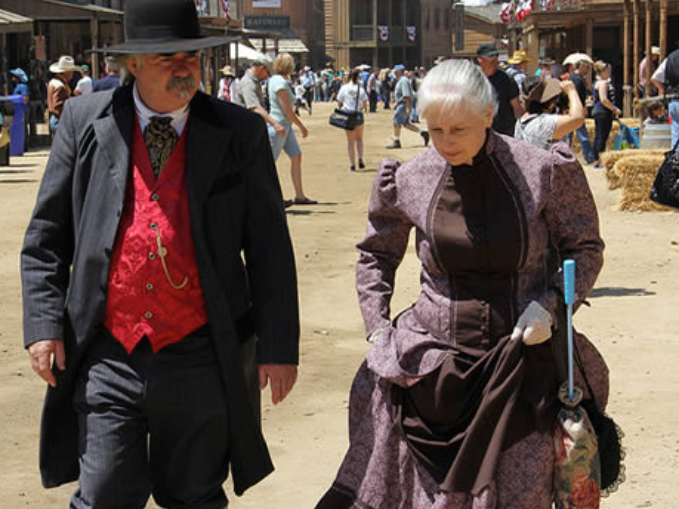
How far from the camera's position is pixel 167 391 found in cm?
346

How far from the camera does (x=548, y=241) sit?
3.85 meters

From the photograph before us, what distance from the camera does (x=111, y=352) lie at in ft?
11.5

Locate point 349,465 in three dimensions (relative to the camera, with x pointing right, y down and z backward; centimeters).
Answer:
(3, 60, -382)

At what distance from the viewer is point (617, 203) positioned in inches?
589

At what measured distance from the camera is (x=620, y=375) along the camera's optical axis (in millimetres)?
7300

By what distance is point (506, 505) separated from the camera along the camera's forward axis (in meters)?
3.60

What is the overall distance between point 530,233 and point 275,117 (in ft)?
35.5

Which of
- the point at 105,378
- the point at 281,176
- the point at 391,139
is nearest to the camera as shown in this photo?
the point at 105,378

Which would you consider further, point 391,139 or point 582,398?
point 391,139

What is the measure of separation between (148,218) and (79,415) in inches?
22.6

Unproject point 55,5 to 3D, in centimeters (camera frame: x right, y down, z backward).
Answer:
(-710, -623, -3311)

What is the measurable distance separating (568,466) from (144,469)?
1.14 metres

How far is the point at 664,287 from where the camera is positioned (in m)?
9.94

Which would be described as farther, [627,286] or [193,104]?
[627,286]

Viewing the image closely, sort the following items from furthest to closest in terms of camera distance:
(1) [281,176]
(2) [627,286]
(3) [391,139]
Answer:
(3) [391,139] → (1) [281,176] → (2) [627,286]

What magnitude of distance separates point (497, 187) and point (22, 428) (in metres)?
3.34

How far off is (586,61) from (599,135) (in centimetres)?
865

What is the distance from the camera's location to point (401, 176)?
3917 mm

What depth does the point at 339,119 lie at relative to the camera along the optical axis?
64.7 feet

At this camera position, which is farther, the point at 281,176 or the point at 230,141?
the point at 281,176

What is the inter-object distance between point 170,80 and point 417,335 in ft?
3.25

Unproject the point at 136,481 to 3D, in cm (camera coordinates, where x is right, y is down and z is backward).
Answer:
(-53, 60, -349)
